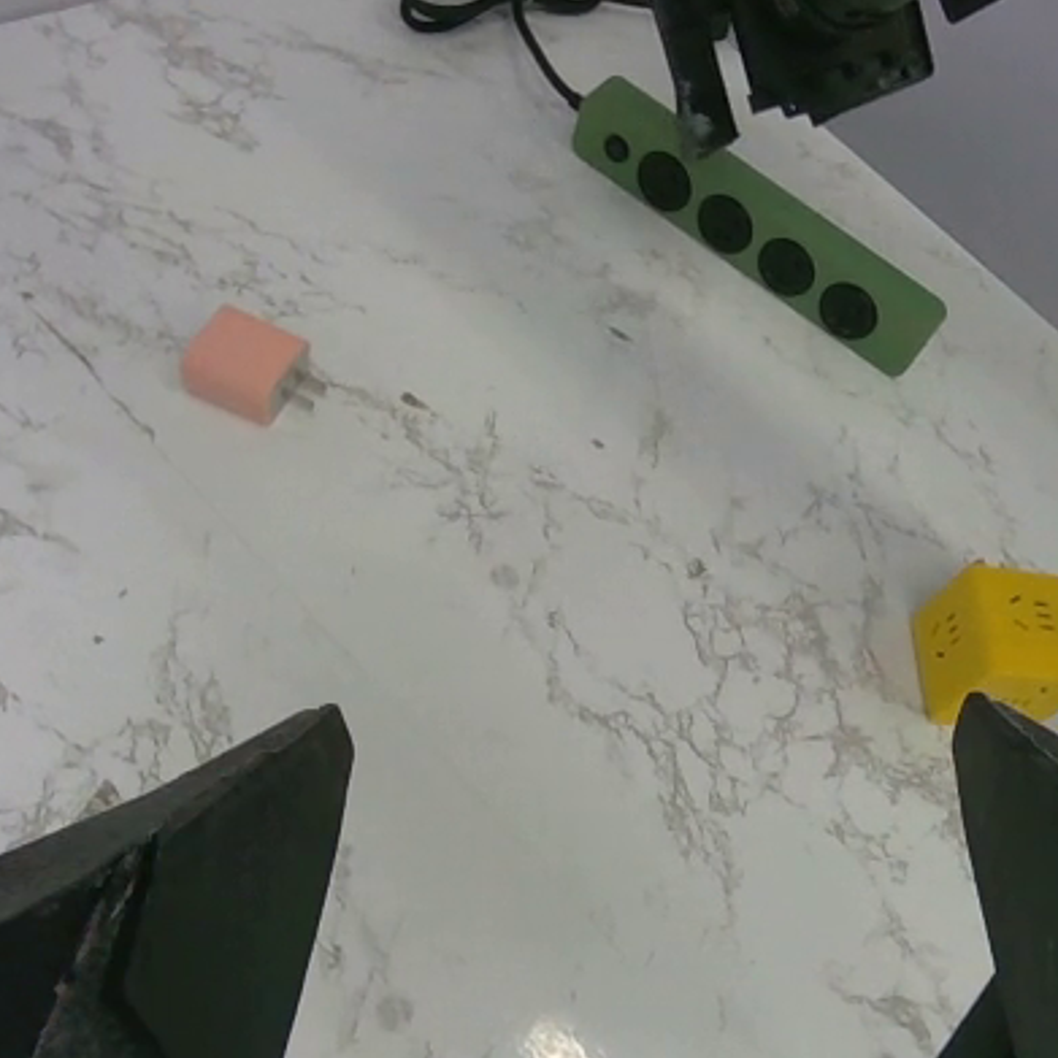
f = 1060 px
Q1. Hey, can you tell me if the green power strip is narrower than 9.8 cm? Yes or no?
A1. Yes

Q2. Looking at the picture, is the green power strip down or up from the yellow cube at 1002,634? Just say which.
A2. Up

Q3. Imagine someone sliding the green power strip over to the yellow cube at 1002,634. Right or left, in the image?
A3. Right

